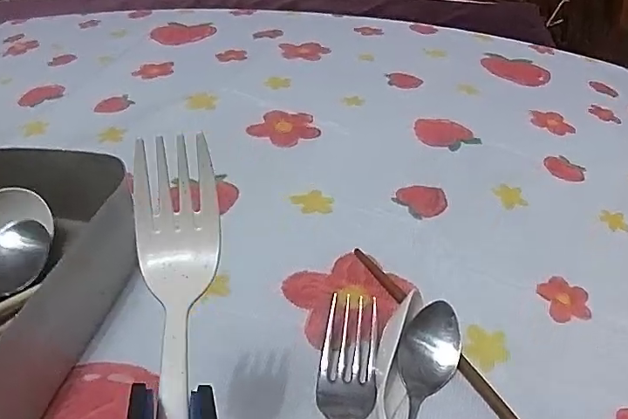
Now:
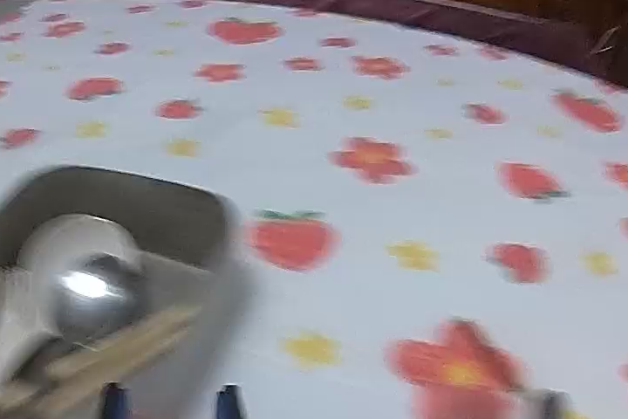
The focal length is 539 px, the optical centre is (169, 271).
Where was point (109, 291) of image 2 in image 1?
[29, 250]
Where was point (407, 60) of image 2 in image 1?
[333, 42]
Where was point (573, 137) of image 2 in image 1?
[495, 93]
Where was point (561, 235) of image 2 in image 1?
[470, 175]
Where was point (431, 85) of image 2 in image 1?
[353, 61]
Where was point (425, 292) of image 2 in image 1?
[322, 232]
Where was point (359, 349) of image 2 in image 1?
[254, 283]
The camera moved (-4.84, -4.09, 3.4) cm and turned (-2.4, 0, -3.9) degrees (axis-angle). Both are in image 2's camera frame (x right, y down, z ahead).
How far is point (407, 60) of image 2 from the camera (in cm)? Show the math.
In image 1: (333, 42)
Lens distortion: too large to triangulate
Depth by eye: about 47.9 cm
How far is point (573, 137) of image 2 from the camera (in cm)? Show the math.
In image 1: (495, 93)
Lens distortion: too large to triangulate
Depth by eye: about 36.8 cm
